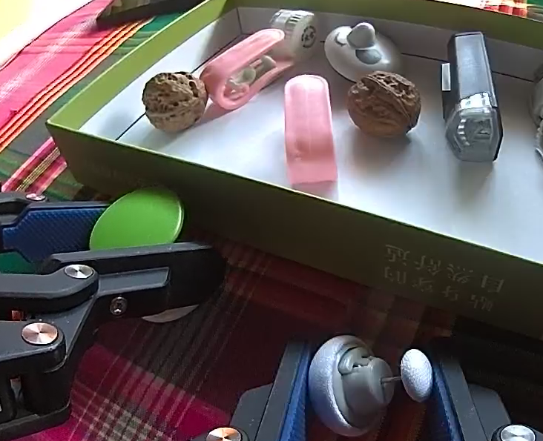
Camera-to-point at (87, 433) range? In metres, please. approx. 0.126 m
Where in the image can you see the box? (442, 273)
